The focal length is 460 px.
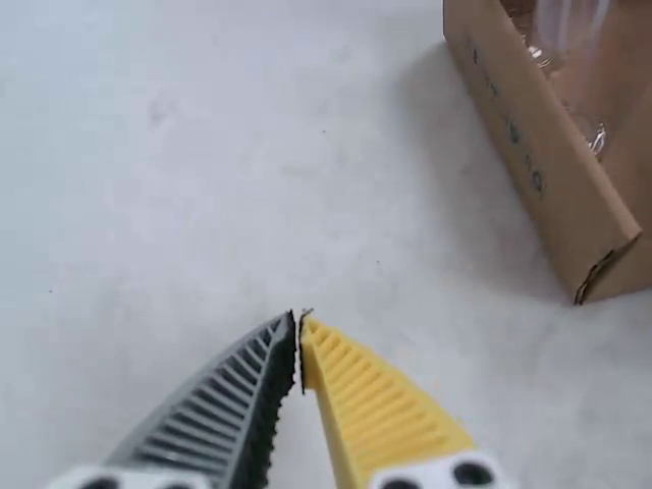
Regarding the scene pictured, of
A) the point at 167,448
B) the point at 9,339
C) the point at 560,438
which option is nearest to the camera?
the point at 167,448

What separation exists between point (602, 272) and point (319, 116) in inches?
5.62

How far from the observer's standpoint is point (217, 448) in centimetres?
8.5

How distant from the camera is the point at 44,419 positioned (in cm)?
19.1

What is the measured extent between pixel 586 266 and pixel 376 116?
0.380ft

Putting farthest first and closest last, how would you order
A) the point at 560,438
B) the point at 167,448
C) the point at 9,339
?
the point at 9,339 > the point at 560,438 > the point at 167,448

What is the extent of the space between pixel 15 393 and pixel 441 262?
19.2cm

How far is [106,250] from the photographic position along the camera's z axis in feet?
0.736

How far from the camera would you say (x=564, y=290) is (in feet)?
0.543

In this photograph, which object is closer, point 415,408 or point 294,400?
point 415,408

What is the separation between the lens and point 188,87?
10.37 inches

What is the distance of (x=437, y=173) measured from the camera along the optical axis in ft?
0.652

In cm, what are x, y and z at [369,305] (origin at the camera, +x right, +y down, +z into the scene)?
(1.6, 2.3, 17.9)

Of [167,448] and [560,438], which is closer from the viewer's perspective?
[167,448]

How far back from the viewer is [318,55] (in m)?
0.249

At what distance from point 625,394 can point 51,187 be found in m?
0.280

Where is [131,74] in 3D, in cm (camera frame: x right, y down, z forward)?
(-12.0, -10.5, 28.2)

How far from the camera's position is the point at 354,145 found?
21.5 centimetres

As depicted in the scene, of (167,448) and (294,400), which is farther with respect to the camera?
(294,400)

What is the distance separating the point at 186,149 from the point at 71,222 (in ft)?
0.231

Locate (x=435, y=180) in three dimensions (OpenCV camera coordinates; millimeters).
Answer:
(46, -28, 197)

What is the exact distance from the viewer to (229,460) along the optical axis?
0.082 metres
